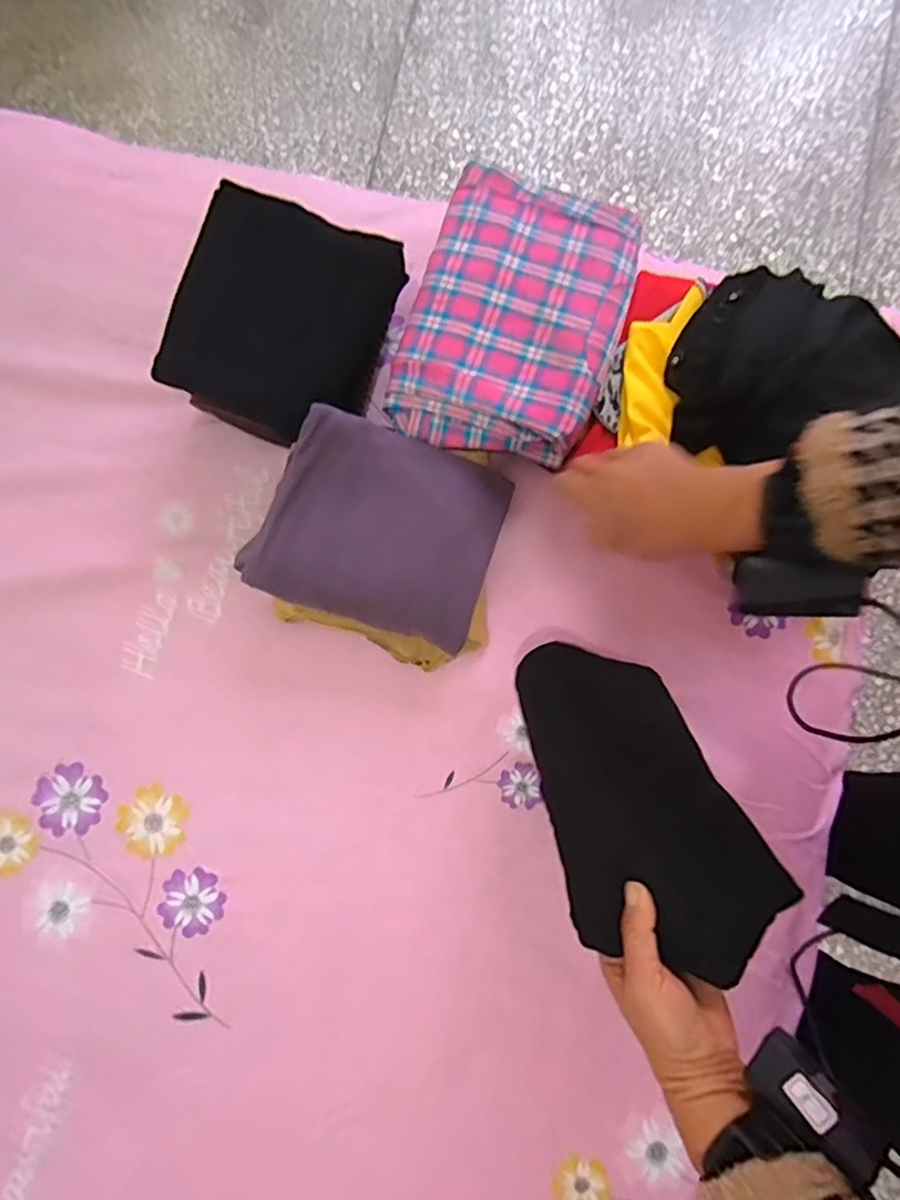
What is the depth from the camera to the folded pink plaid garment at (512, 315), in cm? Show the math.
Edges: (549, 188), (460, 450)
Physical size parallel to the image plane ≈ 26.6 cm
Size in pixels = √((549 − 460)² + (450 − 188)²) = 277 px
Focal length ≈ 640 px
Depth = focal length × physical size ÷ size in pixels = 640 × 26.6 ÷ 277 = 61.5 cm
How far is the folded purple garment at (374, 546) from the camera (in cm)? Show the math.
Edges: (275, 488), (487, 571)
Physical size parallel to the image plane ≈ 21.3 cm
Size in pixels = √((487 − 275)² + (571 − 488)²) = 228 px
Depth = focal length × physical size ÷ size in pixels = 640 × 21.3 ÷ 228 = 59.8 cm
